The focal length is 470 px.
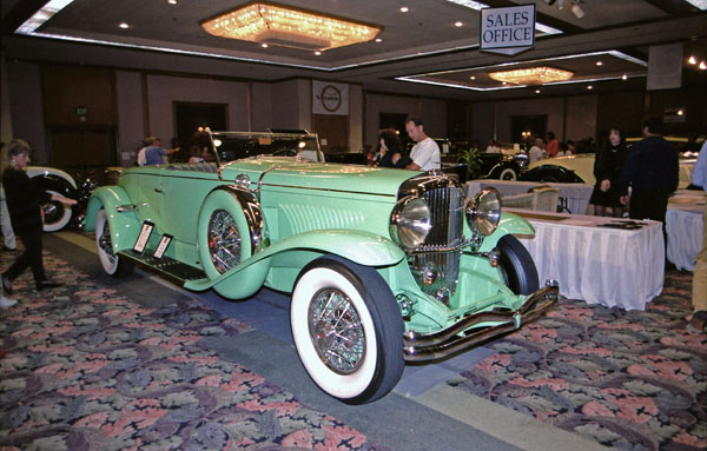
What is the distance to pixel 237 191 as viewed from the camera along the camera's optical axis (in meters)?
3.32

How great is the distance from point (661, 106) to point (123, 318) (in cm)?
1348

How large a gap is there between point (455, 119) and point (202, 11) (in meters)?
15.3

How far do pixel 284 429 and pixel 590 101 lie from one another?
19.7 meters

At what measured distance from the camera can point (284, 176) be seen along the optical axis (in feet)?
10.6

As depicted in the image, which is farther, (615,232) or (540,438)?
(615,232)

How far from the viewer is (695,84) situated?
11.6 m

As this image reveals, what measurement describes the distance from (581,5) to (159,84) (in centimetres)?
1060

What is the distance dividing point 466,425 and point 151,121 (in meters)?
12.9

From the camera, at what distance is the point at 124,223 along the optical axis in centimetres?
465

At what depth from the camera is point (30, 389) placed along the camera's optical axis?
8.86 ft

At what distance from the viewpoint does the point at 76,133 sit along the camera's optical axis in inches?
466

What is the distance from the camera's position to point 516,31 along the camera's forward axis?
6066 millimetres

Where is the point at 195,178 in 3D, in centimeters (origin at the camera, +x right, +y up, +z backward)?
(-135, 40, -399)

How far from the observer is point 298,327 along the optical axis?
269cm

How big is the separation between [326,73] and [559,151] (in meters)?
7.74

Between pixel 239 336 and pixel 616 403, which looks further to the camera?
pixel 239 336

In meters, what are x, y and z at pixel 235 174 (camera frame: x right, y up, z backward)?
(-0.91, 0.39, -3.61)

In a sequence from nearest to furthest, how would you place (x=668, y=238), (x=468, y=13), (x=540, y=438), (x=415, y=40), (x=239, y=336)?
(x=540, y=438) < (x=239, y=336) < (x=668, y=238) < (x=468, y=13) < (x=415, y=40)

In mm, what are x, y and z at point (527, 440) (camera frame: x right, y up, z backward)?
(810, -1005, -2182)

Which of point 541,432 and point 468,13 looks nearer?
point 541,432

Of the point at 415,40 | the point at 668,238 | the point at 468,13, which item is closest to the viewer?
the point at 668,238

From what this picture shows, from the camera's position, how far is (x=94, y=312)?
398cm
